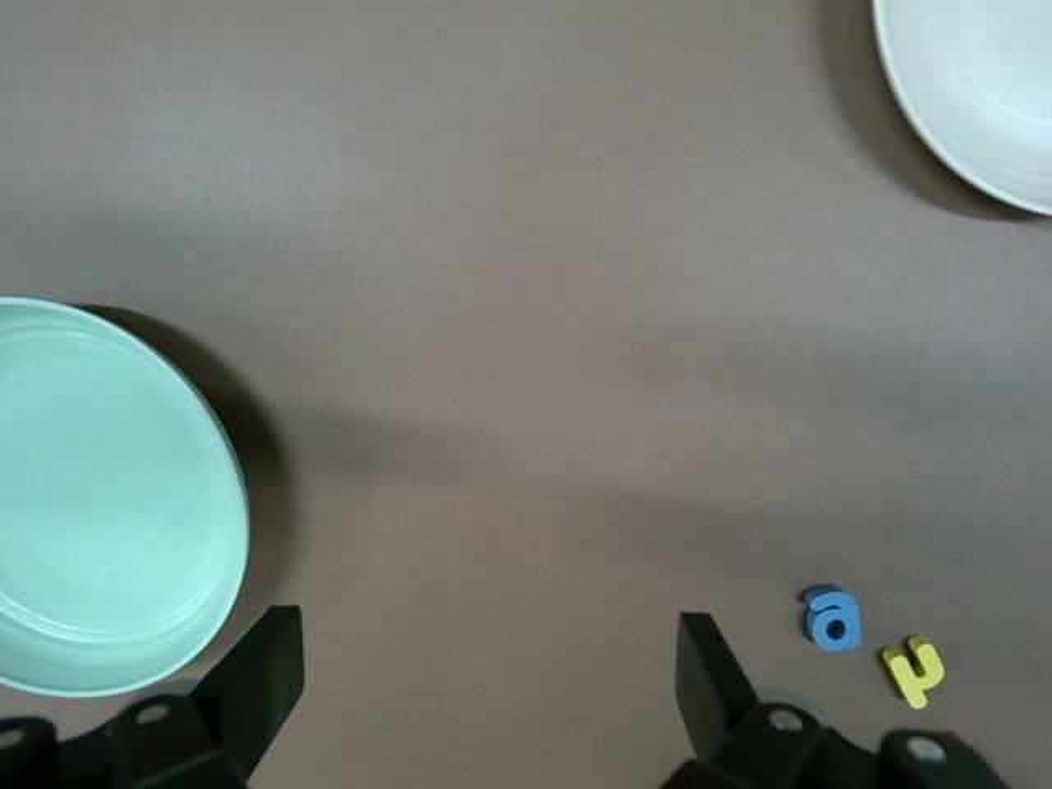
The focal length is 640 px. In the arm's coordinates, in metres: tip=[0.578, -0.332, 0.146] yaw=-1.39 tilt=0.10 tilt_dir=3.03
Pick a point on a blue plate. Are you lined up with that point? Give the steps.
Blue plate: pixel (122, 485)
Where the gripper would land: (519, 470)
Gap right in the picture ≈ -0.200 m
Gap up in the picture ≈ -0.004 m
Picture right, in the arm's axes = (cos(yaw), sin(yaw)) = (cos(-1.39), sin(-1.39)) = (0.180, -0.984)
Picture up, in the arm's axes = (-sin(yaw), cos(yaw)) = (0.984, 0.180)
Move = gap right · picture right + gap up · picture up = -0.200 · (0.180, -0.984) + (-0.004) · (0.984, 0.180) = (-0.040, 0.196) m
Target = tip + move = (0.578, -0.332) + (-0.040, 0.196) = (0.538, -0.136) m
Distance to move = √((-0.040)² + 0.196²) = 0.200 m
Lined up (within 0.02 m)? 0.200 ≥ 0.02, so no
